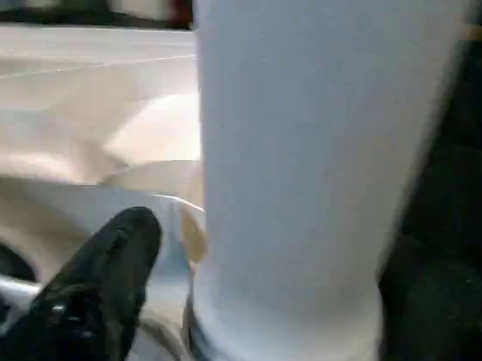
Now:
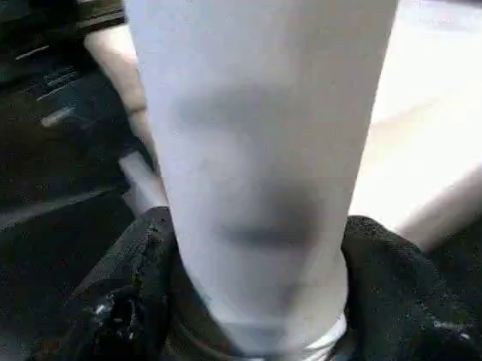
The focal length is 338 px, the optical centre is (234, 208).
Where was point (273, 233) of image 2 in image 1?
moved
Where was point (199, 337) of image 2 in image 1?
moved
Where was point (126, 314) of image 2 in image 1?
on the gripper
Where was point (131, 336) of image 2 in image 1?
on the gripper
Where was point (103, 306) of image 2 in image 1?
on the gripper
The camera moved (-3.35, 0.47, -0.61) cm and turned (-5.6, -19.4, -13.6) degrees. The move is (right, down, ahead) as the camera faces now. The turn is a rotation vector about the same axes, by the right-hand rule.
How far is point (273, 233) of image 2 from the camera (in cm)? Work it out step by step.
Same point in image 1: it moved, so can't triangulate
Depth ≈ 6.1 cm
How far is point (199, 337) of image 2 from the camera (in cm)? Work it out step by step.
Same point in image 1: it moved, so can't triangulate
Depth ≈ 8.3 cm
